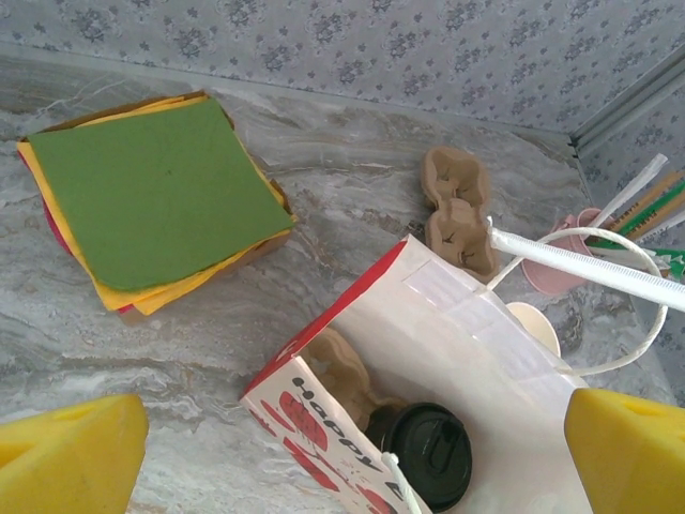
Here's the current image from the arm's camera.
### Which horizontal direction in the frame should the gripper slide to get away from the black-lidded cup?
A) left B) right
A

### Is the gripper to the left or right of the bag at (x=434, y=336) in the image?
A) left B) right
A

### To head to the bag at (x=434, y=336), should the black-lidded cup move down or up in the image?
A) up B) down
A

### Would going 30 cm forward take the gripper's fingertips beyond the black-lidded cup?
A) Yes B) No
A

